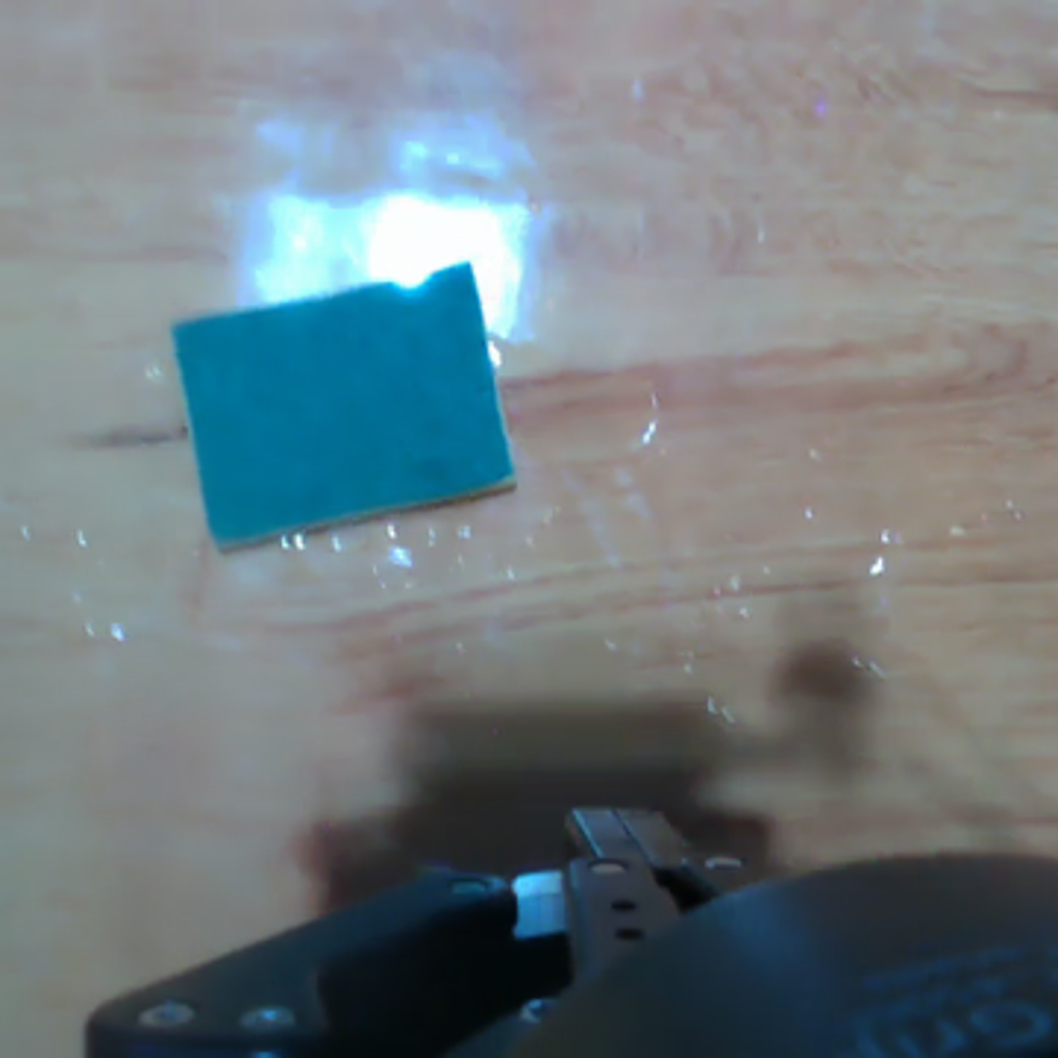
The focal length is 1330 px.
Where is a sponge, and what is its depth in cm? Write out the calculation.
Pixel: (348, 421)
Edges: (191, 438), (493, 376)
Size in the image = sqrt((493 - 191)^2 + (438 - 376)^2) = 308 px
Actual size ≈ 9.3 cm
Depth = focal length * actual size / size in the image = 1330 * 9.3 / 308 = 40.2 cm
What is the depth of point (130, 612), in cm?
42.9
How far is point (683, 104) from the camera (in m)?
0.417
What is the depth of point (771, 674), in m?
0.426
